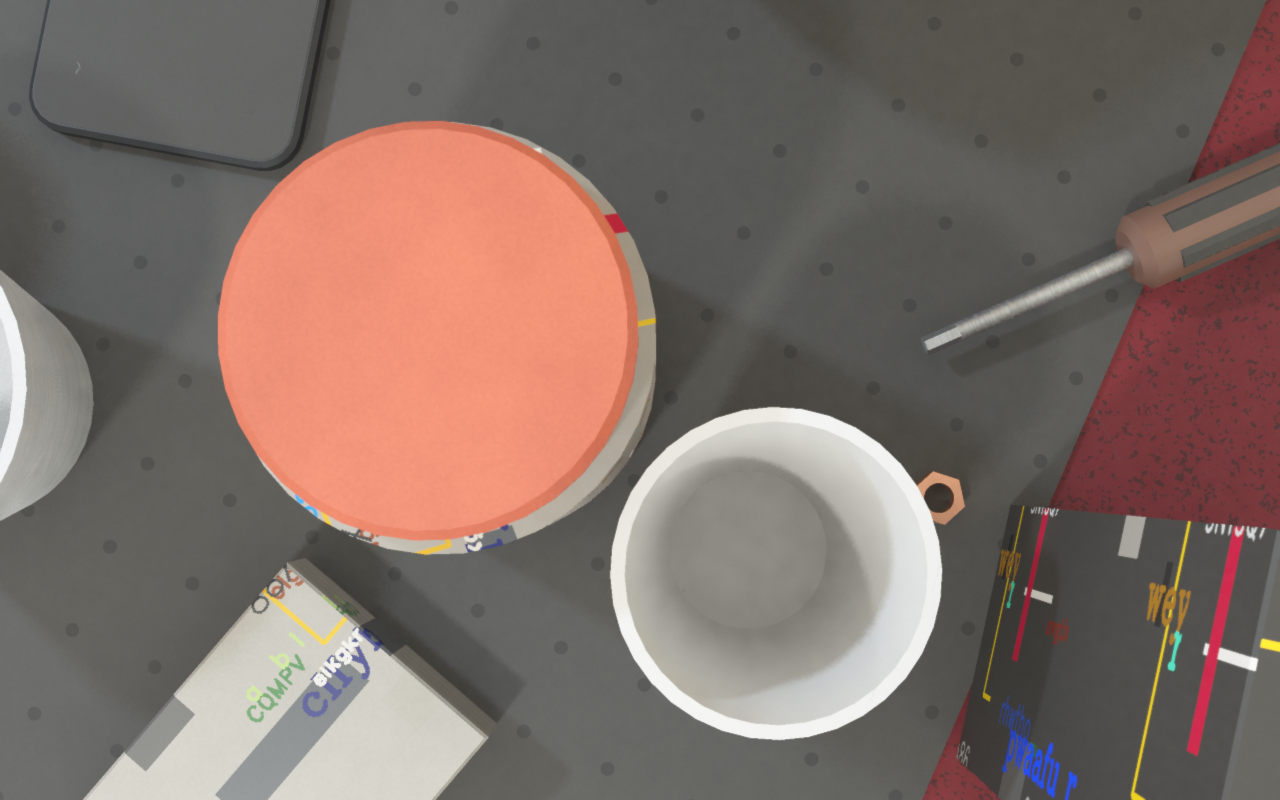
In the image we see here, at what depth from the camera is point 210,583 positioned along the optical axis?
18.28 inches

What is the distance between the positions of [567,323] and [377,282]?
0.038m

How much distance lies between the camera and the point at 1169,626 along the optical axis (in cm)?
30.7

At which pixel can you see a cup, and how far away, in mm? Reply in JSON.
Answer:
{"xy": [776, 573], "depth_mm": 459}

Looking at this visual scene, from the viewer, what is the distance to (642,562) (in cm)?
39.0

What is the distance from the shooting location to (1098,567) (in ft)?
1.187

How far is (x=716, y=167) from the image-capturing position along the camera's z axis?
1.536 feet

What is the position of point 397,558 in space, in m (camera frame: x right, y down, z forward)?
(-0.067, 0.044, 0.464)

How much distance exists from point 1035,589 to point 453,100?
20.7cm

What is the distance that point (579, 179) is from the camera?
34.3cm

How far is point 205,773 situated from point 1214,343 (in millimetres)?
297

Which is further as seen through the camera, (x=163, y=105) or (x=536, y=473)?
(x=163, y=105)

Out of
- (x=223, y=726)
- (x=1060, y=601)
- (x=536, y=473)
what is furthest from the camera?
(x=223, y=726)

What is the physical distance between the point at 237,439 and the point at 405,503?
6.29 inches

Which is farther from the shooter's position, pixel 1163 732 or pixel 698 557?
pixel 698 557

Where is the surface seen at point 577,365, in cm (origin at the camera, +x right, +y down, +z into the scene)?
(-1.2, -0.7, 32.2)

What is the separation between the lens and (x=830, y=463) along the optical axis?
0.394 m

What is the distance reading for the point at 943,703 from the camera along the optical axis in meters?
0.461
